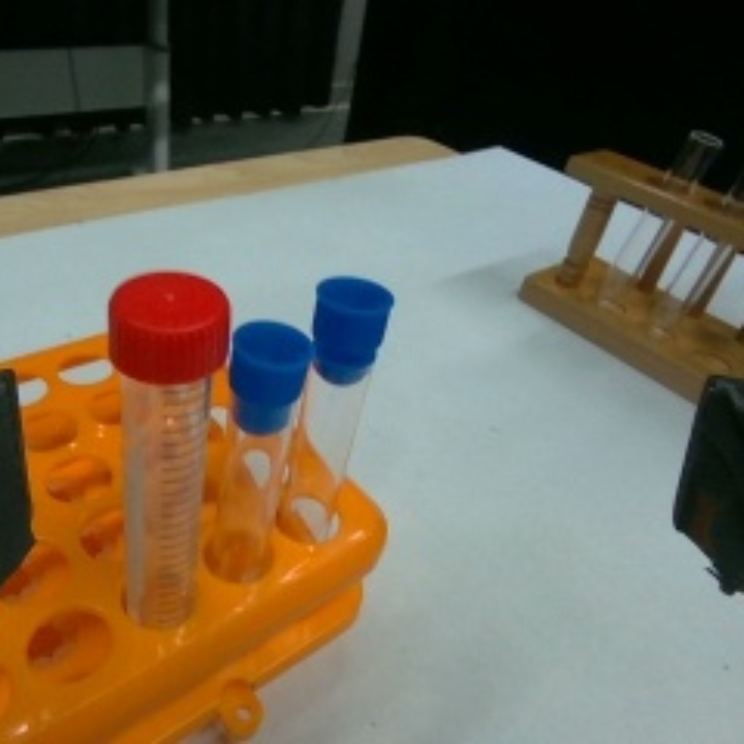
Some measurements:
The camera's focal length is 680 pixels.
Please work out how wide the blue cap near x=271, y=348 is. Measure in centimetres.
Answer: 1.4 centimetres
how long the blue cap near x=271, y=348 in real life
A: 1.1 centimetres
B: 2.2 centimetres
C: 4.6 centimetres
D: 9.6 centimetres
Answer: B
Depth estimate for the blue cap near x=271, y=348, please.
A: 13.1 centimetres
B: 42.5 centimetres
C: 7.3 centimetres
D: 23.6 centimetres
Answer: A
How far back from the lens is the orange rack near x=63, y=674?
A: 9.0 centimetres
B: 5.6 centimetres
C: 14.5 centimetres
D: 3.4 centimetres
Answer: C
